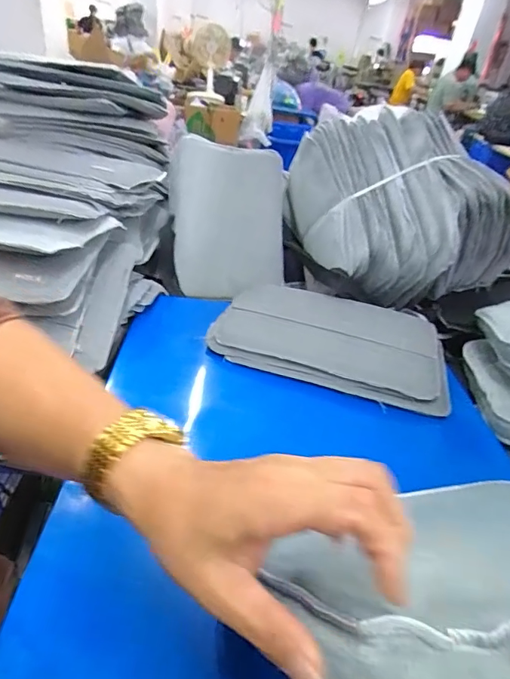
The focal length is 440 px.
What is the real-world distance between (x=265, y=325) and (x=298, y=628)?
556mm

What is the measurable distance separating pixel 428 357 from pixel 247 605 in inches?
23.16

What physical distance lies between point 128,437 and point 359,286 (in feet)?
2.23

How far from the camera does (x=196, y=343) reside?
28.45 inches

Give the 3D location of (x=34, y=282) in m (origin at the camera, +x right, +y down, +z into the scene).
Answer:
(-0.280, -0.073, 0.559)

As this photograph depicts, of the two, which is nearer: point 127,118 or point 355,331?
point 355,331

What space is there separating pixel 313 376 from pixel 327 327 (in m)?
0.11

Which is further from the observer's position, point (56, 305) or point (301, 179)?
point (301, 179)

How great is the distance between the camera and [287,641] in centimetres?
18.4

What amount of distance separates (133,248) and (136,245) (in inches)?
0.44

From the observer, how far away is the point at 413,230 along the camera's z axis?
82.7 centimetres

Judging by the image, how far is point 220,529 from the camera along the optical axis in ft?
0.67

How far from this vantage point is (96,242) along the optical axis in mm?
648

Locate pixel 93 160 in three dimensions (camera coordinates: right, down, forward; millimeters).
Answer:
(-343, -380, 939)

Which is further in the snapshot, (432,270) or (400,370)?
(432,270)

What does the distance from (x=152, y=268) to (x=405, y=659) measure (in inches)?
34.23

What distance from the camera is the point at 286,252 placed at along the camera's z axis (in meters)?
1.09

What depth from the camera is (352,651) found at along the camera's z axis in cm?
19.3

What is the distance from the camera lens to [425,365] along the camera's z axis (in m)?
0.69

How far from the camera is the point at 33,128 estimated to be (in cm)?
96.9

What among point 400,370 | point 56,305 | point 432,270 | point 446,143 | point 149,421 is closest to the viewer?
point 149,421

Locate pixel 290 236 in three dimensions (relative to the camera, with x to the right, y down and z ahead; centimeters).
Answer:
(8.8, -25.3, 108.7)

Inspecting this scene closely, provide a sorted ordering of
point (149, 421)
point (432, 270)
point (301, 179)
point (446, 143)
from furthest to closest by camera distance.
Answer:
1. point (301, 179)
2. point (446, 143)
3. point (432, 270)
4. point (149, 421)
